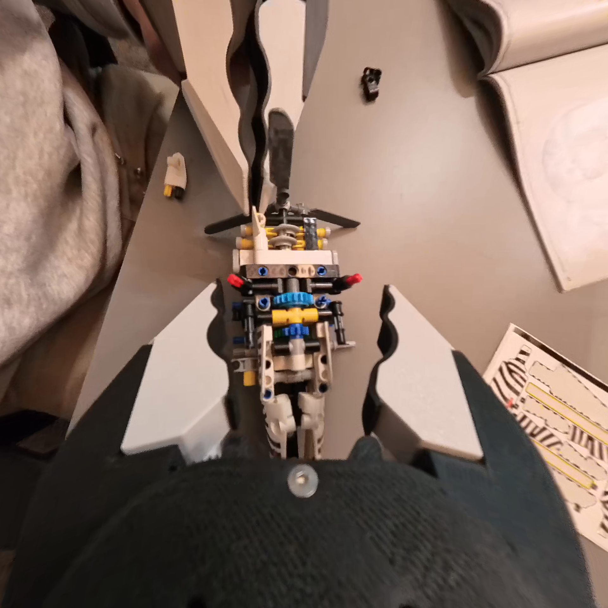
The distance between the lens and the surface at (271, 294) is 13.8 cm.
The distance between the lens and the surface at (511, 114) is 20.2 cm.
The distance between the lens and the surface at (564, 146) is 20.9 cm.
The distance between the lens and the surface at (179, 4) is 10.6 cm.
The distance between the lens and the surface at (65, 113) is 21.3 cm.
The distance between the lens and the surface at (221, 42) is 11.6 cm.
